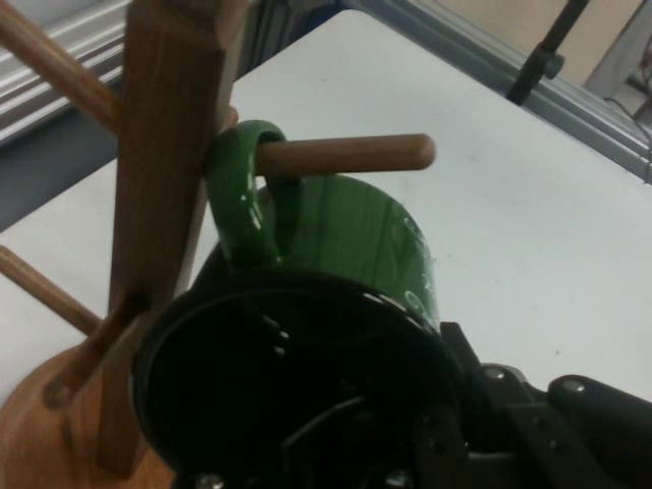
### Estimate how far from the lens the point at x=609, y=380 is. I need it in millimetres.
Approximately 539 millimetres.

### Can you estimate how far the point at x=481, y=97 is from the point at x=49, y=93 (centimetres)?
Around 49.6 centimetres.

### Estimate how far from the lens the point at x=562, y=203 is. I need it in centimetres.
It's roughly 67.8 centimetres from the lens.

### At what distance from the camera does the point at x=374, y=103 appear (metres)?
About 0.697 metres.

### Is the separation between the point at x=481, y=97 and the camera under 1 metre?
yes

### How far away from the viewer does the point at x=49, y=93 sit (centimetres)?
That's 65.3 centimetres.

